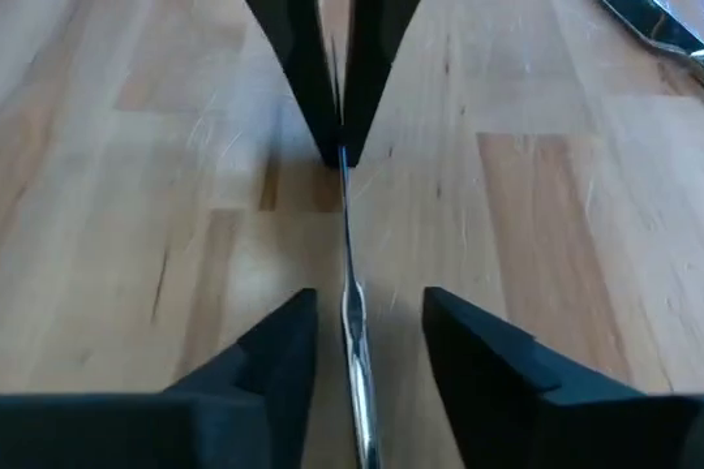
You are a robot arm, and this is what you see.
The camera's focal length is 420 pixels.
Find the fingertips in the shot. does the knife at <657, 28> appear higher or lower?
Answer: higher
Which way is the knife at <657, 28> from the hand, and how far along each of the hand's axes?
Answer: 12 centimeters right; 8 centimeters up; 10 centimeters forward
